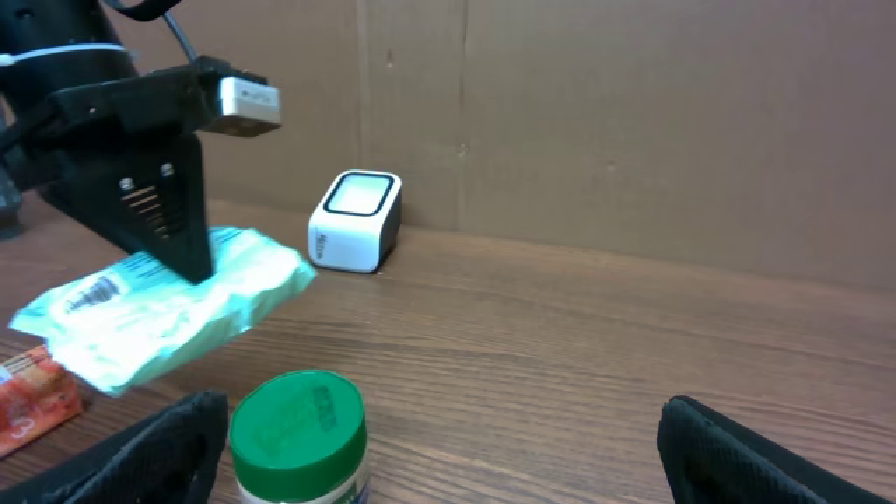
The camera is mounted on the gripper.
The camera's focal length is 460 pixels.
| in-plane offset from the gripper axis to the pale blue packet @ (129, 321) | 14.6 cm to the left and 4.5 cm down. |
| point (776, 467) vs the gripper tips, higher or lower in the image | Lower. |
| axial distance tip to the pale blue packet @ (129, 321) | 10.3 cm. |
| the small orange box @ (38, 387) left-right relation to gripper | Left. |
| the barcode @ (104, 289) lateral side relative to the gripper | Left. |
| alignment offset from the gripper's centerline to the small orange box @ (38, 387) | 27.3 cm to the left and 13.7 cm down. |
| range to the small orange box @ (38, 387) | 30.1 cm. |
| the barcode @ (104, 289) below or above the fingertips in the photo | Above. |
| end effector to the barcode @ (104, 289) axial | 11.6 cm. |
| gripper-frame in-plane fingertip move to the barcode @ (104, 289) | 16.4 cm to the left and 3.6 cm down. |
